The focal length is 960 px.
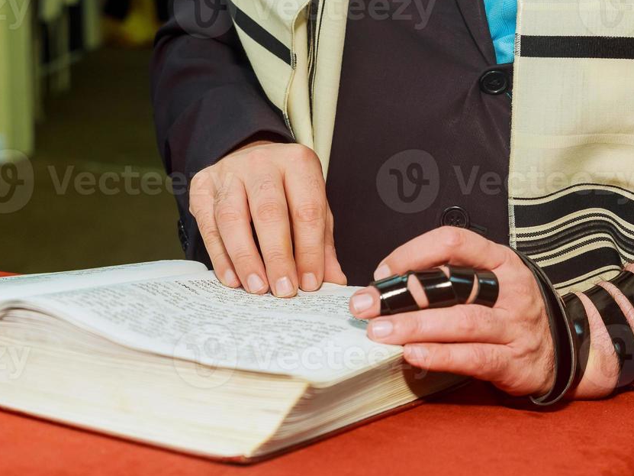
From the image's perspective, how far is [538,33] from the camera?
2.50ft

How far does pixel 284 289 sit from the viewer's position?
666mm

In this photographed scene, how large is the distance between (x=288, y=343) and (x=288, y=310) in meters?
0.10

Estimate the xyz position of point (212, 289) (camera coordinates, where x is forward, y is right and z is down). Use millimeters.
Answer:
(658, -72, 36)

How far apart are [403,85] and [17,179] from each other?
3619 mm

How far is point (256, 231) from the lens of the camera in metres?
0.70

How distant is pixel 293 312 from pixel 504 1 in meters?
0.37

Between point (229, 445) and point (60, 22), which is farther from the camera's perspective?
point (60, 22)

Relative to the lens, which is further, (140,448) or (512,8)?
(512,8)

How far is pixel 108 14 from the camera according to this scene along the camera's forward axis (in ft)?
21.8

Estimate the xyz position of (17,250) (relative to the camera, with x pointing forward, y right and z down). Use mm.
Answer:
(3251, -1029, 43)

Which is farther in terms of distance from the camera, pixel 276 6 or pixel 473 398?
pixel 276 6

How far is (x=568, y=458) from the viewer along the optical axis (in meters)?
0.51

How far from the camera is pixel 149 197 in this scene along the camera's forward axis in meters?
3.98

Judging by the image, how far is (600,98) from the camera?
0.75 meters

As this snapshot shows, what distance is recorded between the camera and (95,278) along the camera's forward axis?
599mm

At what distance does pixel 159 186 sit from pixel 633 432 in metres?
3.61

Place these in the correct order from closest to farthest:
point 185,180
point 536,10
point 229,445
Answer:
point 229,445 < point 536,10 < point 185,180

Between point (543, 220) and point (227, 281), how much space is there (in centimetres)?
26

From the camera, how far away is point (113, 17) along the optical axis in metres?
6.65

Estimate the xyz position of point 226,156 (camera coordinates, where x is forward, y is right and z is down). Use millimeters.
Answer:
(802, -76, -68)

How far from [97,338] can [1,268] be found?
2.73 m

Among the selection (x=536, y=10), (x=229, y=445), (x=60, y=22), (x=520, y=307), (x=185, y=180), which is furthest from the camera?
(x=60, y=22)
